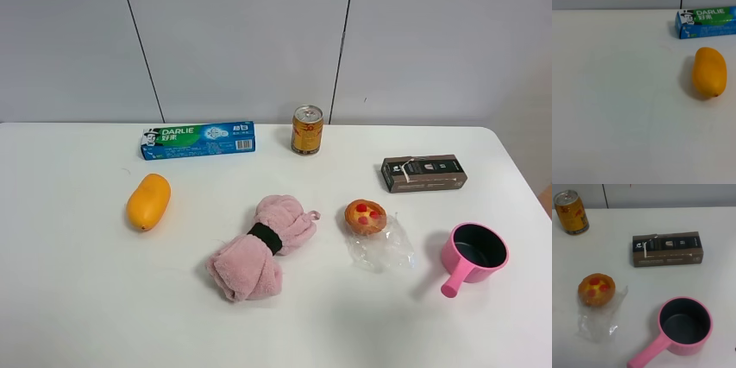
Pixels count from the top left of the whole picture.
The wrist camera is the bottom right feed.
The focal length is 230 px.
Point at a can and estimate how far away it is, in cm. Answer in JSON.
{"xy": [571, 212], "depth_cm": 51.1}
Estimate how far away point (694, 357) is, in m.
0.357
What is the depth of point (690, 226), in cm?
54.9
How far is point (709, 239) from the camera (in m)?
0.516
